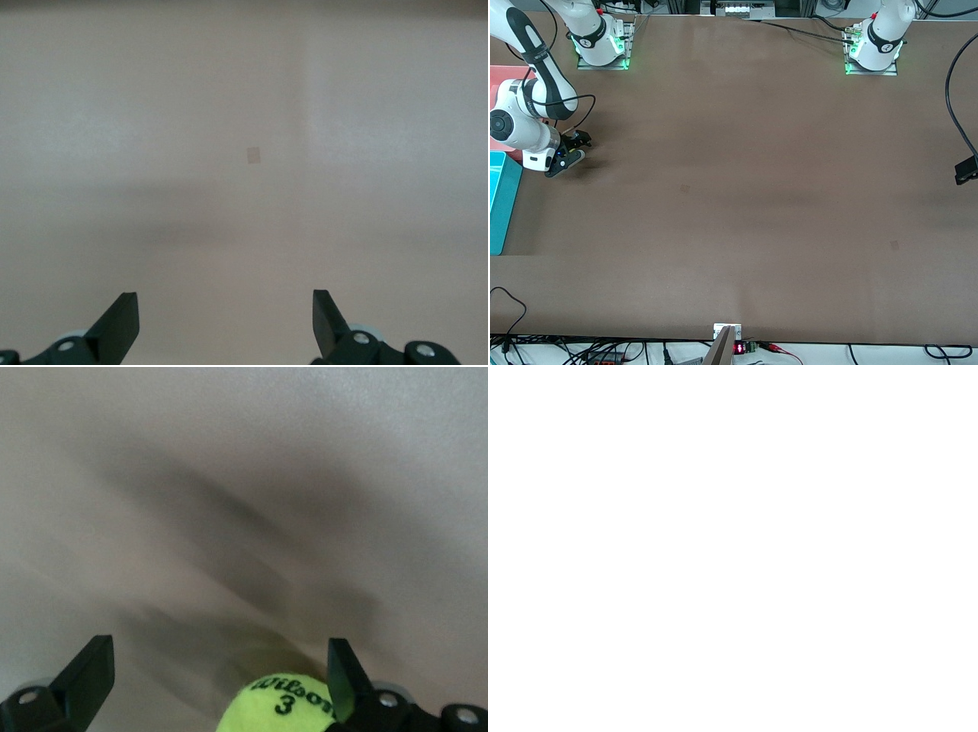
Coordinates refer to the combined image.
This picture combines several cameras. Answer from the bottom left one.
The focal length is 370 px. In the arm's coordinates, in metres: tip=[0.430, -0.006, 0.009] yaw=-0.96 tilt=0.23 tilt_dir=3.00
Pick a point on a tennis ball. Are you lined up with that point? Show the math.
Tennis ball: at (276, 712)
Where the gripper would land: (229, 632)
Gap right in the picture ≈ 0.025 m
Gap up in the picture ≈ -0.015 m
Picture right, in the arm's axes = (cos(yaw), sin(yaw)) = (cos(-0.96), sin(-0.96)) = (0.574, -0.819)
Picture up, in the arm's axes = (-sin(yaw), cos(yaw)) = (0.819, 0.574)
Move = gap right * picture right + gap up * picture up = 0.025 * (0.574, -0.819) + (-0.015) * (0.819, 0.574) = (0.002, -0.029) m
Goal = tip + move = (0.430, -0.006) + (0.002, -0.029) = (0.432, -0.035) m
Length of the move = sqrt(0.002^2 + (-0.029)^2) = 0.029 m
Lined up (within 0.02 m)? 0.029 >= 0.02, so no
